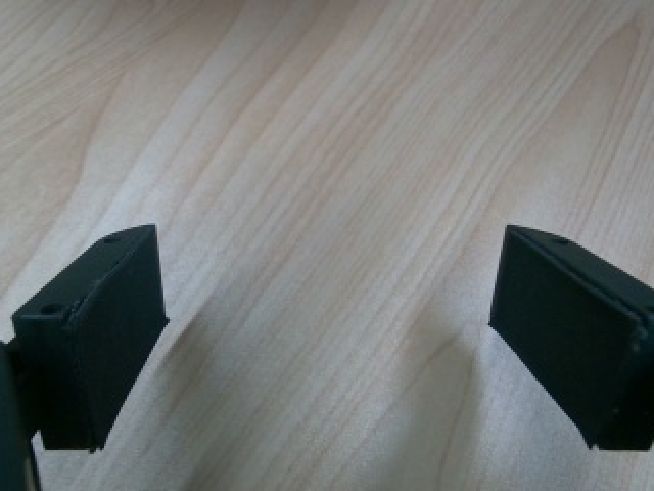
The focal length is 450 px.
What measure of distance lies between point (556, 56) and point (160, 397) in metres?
0.175

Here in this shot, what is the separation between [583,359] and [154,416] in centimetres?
8.7

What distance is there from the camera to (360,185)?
5.26 inches

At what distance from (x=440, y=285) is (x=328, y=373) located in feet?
0.127

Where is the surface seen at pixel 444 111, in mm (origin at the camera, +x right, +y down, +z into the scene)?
(39, -44, 150)

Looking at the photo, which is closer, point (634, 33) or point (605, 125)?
point (605, 125)

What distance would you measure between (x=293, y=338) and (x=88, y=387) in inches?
2.12

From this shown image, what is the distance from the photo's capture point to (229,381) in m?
0.105

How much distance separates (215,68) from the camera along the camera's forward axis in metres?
0.151

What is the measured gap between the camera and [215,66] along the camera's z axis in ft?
0.496

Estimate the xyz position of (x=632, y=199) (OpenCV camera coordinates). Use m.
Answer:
(0.092, -0.014, 0.140)

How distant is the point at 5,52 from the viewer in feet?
0.480

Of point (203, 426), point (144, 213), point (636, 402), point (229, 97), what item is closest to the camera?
point (636, 402)

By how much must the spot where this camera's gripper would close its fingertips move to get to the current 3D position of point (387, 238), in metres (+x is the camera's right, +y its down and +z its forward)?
(0.015, -0.004, 0.014)

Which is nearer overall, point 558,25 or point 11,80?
point 11,80

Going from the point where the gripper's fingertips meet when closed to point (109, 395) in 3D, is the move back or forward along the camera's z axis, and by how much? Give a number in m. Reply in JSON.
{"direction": "back", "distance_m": 0.041}

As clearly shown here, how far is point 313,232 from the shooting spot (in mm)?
125

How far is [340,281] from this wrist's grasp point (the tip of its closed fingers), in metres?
0.010

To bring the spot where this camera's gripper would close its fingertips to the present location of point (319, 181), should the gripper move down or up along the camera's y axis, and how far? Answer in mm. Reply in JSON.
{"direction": "up", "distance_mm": 21}

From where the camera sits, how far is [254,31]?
161mm

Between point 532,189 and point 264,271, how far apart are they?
0.085m

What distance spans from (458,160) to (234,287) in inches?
3.13

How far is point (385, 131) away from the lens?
14.4cm

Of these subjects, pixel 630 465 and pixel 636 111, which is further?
pixel 636 111

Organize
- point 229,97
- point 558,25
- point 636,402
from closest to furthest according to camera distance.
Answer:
point 636,402 → point 229,97 → point 558,25

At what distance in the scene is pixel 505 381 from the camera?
0.364 ft

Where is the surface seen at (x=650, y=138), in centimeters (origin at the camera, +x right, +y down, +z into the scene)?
(10.6, -3.5, 15.2)
